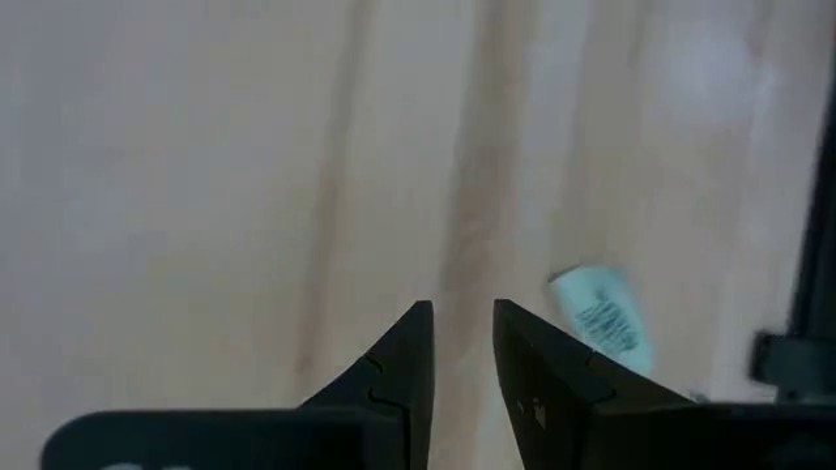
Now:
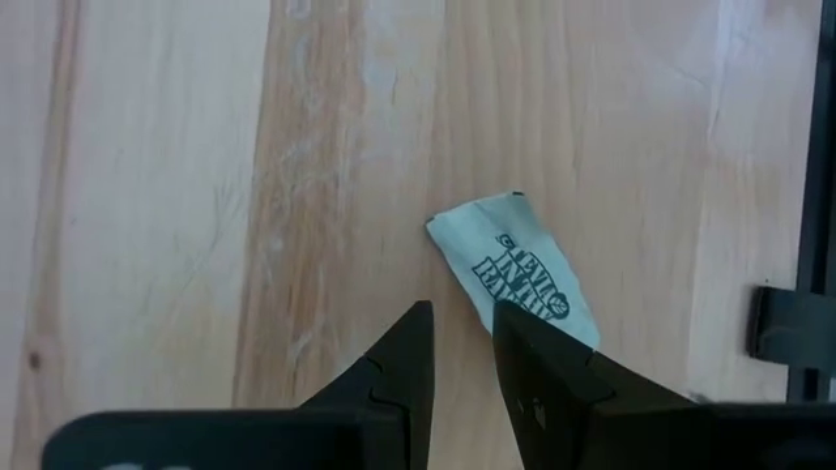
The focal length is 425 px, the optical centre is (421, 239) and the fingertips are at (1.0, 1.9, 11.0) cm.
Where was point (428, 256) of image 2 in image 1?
[548, 305]
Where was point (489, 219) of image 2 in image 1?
[589, 282]
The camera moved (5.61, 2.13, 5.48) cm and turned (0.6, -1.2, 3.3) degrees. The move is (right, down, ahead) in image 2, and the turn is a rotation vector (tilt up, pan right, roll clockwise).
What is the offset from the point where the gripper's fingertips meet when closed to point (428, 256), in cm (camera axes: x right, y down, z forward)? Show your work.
Same point in image 1: (548, 305)
Lens distortion: small
Corrected for the turn = (548, 305) rotated by (-0.6, 1.2, -3.3) degrees = (562, 302)
Shift in x = 562 - 428 = 134 px
Pixels from centre = 562 - 421 = 141 px
Depth = (focal length * move right - pixels from centre * move ahead) / shift = (425 * 5.61 - 141 * 5.48) / 134 = (2384.25 - 772.68) / 134 = 1611.57 / 134 = 12.0 cm
Right of the camera = (x - centre x) * depth / focal length = (428 - 421) * 12.0 / 425 = 0.2 cm
Down from the camera = (y - centre y) * depth / focal length = (256 - 239) * 12.0 / 425 = 0.5 cm
Offset = (right, down, depth) - fingertips = (0.2, 0.5, 12.0) - (1.0, 1.9, 11.0) = (-0.8, -1.4, 1.0) cm
Between the fingers? maybe
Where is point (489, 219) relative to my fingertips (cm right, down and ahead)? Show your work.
Same point in image 1: (589, 282)
Lens distortion: small
Corrected for the turn = (589, 282) rotated by (-0.6, 1.2, -3.3) degrees = (602, 277)
Shift in x = 602 - 489 = 113 px
Pixels from centre = 602 - 421 = 181 px
Depth = (focal length * move right - pixels from centre * move ahead) / shift = (425 * 5.61 - 181 * 5.48) / 113 = (2384.25 - 991.88) / 113 = 1392.37 / 113 = 12.3 cm
Right of the camera = (x - centre x) * depth / focal length = (489 - 421) * 12.3 / 425 = 2.0 cm
Down from the camera = (y - centre y) * depth / focal length = (219 - 239) * 12.3 / 425 = -0.6 cm
Offset = (right, down, depth) - fingertips = (2.0, -0.6, 12.3) - (1.0, 1.9, 11.0) = (1.0, -2.5, 1.3) cm
Between the fingers? no
